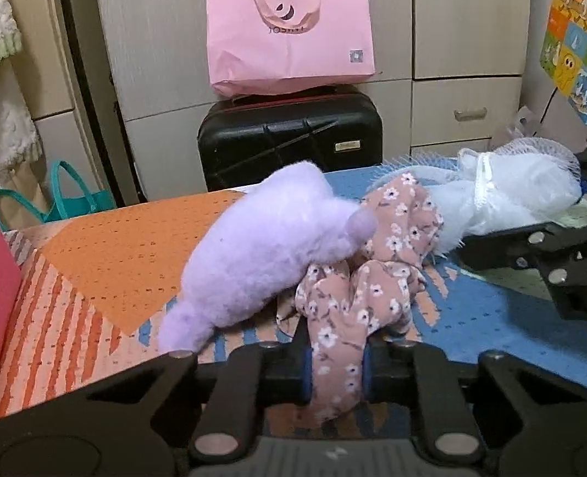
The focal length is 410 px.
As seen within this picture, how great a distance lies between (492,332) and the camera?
0.159m

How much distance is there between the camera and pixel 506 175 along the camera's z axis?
0.167 metres

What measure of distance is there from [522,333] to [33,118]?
118.0 centimetres

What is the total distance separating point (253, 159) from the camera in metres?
0.738

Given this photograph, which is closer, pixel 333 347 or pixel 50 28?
pixel 333 347

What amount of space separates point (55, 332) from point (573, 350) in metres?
0.247

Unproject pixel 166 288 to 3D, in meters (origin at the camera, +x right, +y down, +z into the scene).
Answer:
(-0.066, 0.026, 0.204)

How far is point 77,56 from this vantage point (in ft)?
1.897

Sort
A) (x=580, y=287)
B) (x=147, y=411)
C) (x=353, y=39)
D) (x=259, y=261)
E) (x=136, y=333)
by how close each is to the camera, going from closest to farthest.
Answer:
1. (x=147, y=411)
2. (x=580, y=287)
3. (x=259, y=261)
4. (x=136, y=333)
5. (x=353, y=39)

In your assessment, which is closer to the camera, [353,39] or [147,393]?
[147,393]

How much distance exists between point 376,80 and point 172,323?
877 mm

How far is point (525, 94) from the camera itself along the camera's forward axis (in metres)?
0.947

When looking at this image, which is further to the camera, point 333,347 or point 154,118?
point 154,118

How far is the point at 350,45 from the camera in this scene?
27.49 inches

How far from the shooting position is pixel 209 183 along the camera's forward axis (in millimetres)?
767

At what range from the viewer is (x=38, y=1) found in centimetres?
73.8

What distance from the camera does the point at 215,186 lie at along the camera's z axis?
76.7cm

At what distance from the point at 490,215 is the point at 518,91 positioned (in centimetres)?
101.9

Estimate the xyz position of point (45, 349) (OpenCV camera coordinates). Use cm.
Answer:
(-12.6, 5.5, 17.4)

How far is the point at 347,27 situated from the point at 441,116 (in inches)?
15.98

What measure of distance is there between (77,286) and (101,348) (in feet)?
0.177

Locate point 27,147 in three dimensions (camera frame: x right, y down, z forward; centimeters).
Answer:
(-71.7, -23.4, 90.9)

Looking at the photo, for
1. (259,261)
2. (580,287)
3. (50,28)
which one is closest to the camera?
(580,287)
